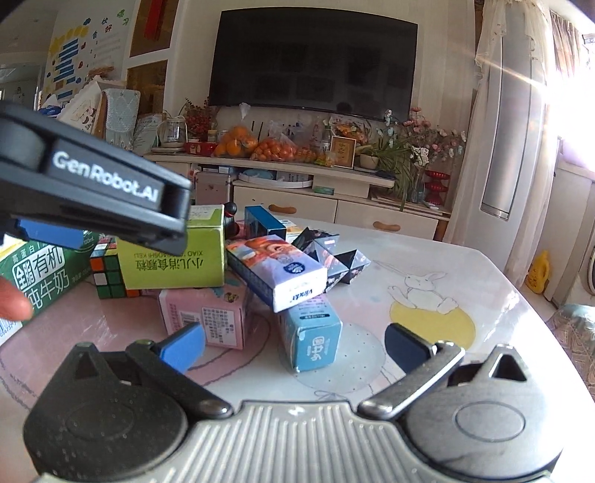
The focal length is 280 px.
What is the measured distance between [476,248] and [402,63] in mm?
1025

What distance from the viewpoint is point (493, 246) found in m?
1.06

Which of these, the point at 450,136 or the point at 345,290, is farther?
the point at 450,136

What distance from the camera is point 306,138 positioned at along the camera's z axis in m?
1.25

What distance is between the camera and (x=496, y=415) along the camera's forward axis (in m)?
0.04

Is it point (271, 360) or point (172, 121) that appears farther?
point (172, 121)

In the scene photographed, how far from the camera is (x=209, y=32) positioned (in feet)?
3.88

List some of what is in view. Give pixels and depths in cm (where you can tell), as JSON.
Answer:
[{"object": "white-and-orange box", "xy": [277, 271]}, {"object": "light-blue carton", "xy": [312, 334], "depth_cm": 17.7}, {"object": "table", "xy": [465, 334], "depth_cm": 23.9}]

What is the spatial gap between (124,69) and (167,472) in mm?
2208

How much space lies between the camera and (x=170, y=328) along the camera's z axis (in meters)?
0.20

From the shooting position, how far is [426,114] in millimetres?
1225

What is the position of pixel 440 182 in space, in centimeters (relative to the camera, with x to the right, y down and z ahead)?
(76.6, -41.2, 129.4)

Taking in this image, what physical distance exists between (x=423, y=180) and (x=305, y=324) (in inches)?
53.62

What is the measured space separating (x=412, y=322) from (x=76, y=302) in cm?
34.7

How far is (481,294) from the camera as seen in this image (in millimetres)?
315

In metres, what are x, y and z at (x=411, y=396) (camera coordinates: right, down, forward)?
(0.030, 0.035, 0.061)

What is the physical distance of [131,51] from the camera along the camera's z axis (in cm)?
124.9

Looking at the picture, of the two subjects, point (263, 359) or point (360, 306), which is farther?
point (360, 306)
